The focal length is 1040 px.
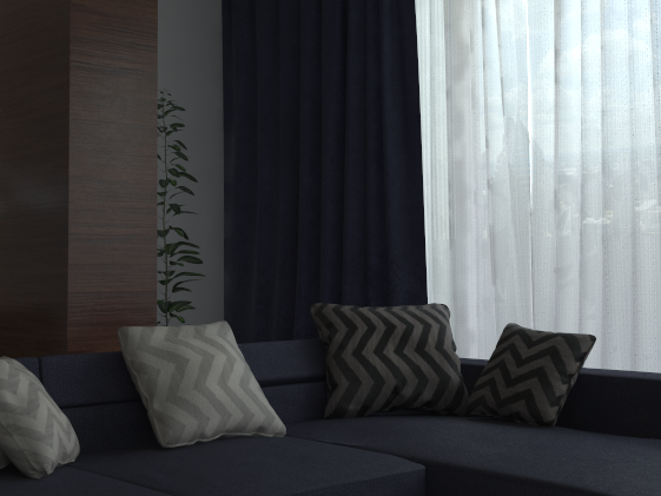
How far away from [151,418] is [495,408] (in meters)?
1.27

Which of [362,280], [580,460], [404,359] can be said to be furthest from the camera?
[362,280]

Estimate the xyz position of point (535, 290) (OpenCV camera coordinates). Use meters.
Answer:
(0.92, 0.19, 4.73)

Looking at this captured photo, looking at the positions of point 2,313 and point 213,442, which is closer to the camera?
point 213,442

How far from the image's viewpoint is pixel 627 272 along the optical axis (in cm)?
442

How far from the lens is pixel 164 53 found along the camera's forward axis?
19.8 ft

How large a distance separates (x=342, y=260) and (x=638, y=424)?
7.46ft

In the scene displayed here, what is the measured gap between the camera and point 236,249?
6.20m

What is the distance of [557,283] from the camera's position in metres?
4.60

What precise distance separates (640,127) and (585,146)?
0.27 m

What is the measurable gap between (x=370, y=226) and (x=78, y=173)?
160 cm

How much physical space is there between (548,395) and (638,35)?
5.39ft

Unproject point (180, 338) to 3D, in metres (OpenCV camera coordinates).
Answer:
(-0.51, 0.31, 3.52)

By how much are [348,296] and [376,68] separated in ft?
3.93

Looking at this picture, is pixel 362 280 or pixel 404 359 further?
pixel 362 280

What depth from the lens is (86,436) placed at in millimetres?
3372

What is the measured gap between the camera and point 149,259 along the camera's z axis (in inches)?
186

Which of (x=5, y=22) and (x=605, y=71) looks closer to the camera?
(x=605, y=71)

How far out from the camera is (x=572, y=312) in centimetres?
462

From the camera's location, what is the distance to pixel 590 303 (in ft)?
14.9

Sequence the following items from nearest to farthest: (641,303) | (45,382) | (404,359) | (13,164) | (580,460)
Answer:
(580,460)
(45,382)
(404,359)
(641,303)
(13,164)

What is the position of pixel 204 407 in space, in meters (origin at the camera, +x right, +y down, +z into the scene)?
(-0.41, 0.51, 3.37)

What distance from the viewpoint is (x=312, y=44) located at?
5.73 m
